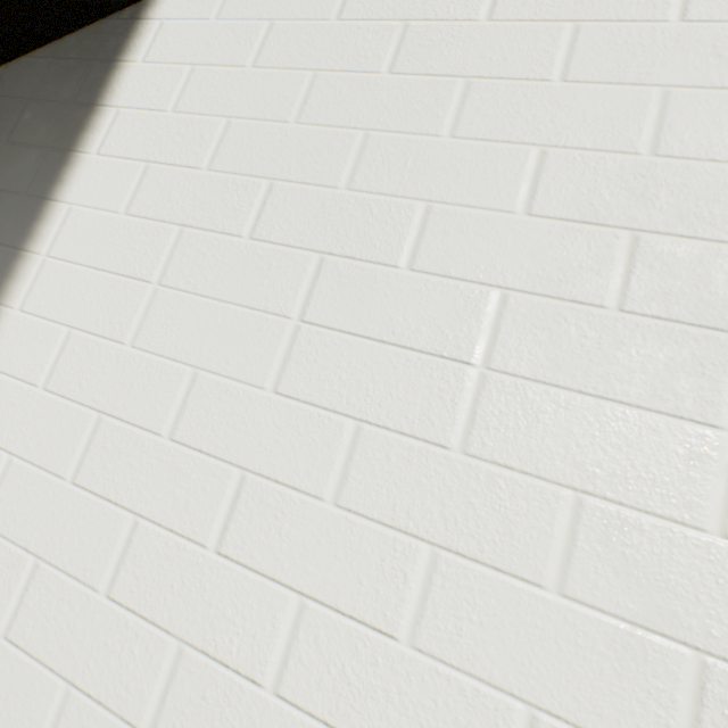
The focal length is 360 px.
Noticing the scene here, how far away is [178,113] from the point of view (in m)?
1.04

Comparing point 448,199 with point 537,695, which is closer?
point 537,695

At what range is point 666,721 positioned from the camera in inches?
20.7

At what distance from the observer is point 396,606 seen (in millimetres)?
633

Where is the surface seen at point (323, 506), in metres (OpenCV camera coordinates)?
(-0.08, 0.27, 0.70)

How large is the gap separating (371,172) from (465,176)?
0.22 m

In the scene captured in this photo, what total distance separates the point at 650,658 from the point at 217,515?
763 millimetres

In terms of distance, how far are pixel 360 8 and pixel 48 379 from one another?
4.16ft

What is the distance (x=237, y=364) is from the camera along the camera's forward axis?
810mm

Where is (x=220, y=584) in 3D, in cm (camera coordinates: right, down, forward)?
(-28, 43, 71)

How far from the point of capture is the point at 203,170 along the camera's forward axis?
97 cm

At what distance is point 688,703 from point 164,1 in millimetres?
2092

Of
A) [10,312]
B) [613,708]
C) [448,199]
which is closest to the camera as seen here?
[613,708]

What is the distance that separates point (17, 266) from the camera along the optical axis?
3.39 ft

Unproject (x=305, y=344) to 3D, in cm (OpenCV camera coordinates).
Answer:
(-13, -4, 79)

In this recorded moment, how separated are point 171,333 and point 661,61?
1221 mm

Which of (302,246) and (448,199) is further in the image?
(302,246)

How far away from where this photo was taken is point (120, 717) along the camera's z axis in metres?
0.69

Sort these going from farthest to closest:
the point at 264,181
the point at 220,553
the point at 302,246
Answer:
the point at 264,181 > the point at 302,246 > the point at 220,553

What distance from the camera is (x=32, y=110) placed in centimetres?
118

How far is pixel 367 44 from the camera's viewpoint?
37.1 inches

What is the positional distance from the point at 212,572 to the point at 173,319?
1.86ft

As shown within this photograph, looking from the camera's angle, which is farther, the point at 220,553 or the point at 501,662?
the point at 220,553
